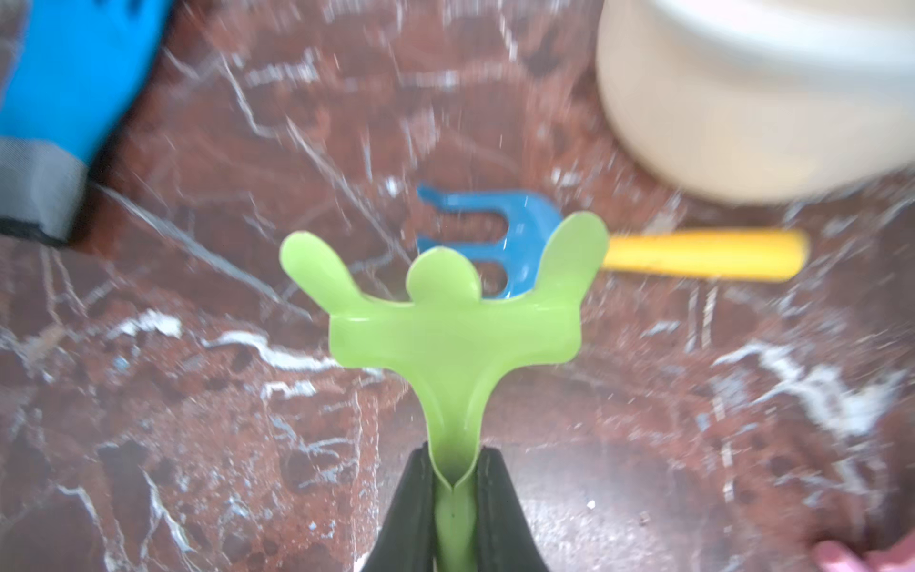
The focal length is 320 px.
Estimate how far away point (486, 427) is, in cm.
19.4
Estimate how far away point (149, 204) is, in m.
0.233
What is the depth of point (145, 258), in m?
0.228
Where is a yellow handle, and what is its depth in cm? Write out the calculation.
Pixel: (732, 253)
Edges: (704, 277), (707, 230)
Size in the image = sqrt((707 - 704)^2 + (277 - 230)^2) = 47 px
Actual size: about 2.5 cm
Depth = focal length * actual size / size in the image = 320 * 2.5 / 47 = 17.0 cm
